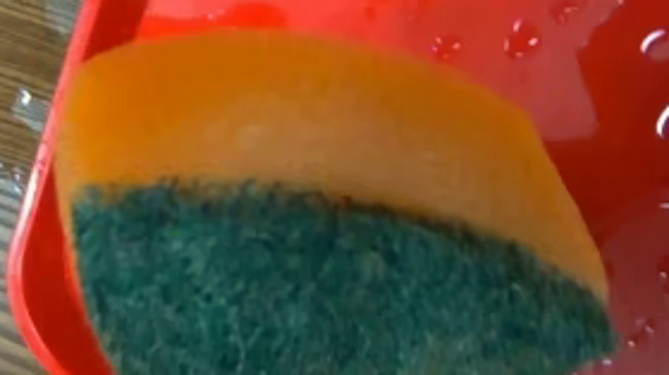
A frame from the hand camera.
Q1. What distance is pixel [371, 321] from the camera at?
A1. 2.9 inches.

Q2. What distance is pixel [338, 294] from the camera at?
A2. 2.9 inches.

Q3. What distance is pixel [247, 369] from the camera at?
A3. 2.8 inches.

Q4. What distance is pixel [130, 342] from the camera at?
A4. 2.8 inches.

